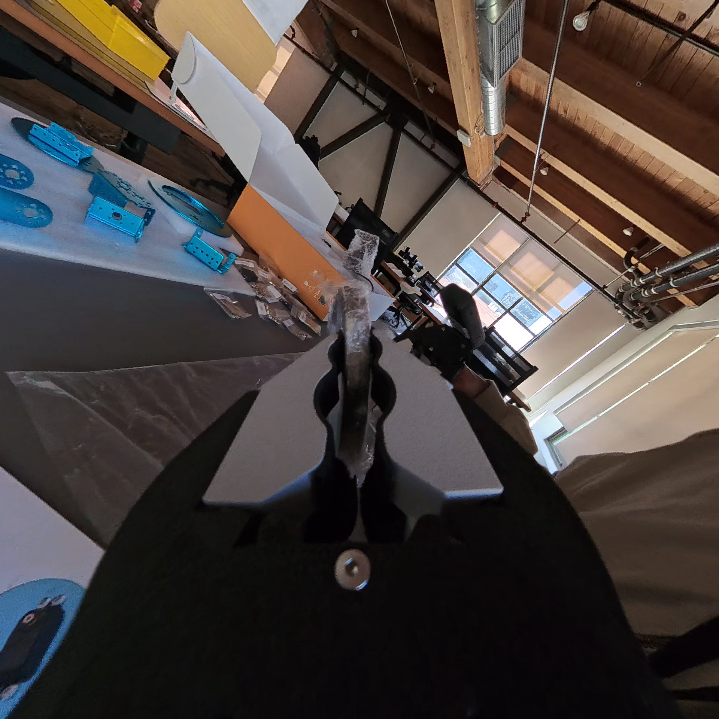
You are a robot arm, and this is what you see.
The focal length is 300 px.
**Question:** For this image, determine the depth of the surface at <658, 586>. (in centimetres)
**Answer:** 20.8 centimetres

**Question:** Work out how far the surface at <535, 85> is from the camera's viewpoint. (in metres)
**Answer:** 3.713 metres

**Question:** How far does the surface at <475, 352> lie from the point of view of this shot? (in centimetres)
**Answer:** 234.6 centimetres

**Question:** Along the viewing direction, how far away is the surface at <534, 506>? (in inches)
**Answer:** 2.5 inches

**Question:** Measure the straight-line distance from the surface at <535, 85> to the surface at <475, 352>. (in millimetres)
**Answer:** 3804 millimetres

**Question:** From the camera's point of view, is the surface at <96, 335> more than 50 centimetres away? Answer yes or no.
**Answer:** no

